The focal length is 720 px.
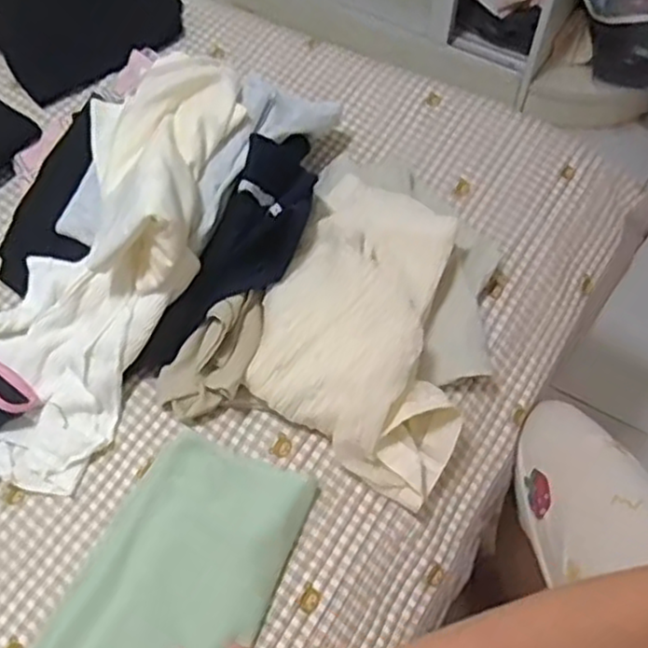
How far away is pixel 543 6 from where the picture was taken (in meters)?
1.66

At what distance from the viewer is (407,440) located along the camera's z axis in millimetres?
684

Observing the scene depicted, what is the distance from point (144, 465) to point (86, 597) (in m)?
0.14

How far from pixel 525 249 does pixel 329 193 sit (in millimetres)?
232

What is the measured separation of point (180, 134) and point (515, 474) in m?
0.50

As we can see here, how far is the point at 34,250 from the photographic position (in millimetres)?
818

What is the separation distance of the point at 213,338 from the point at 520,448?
0.34m

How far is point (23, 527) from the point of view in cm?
67.0

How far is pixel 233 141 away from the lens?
0.82 meters

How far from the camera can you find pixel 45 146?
3.051ft

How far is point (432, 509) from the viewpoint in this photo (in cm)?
68.6

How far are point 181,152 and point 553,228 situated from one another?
1.414 ft

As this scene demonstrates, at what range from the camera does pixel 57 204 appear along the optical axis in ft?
2.72

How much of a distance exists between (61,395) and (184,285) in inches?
6.57

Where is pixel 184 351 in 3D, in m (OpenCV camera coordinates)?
(-0.144, 0.033, 0.740)

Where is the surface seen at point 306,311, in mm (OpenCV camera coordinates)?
(-18, -7, 703)

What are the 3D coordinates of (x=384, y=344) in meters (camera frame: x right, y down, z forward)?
(0.056, 0.024, 0.676)

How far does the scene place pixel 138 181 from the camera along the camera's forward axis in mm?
714
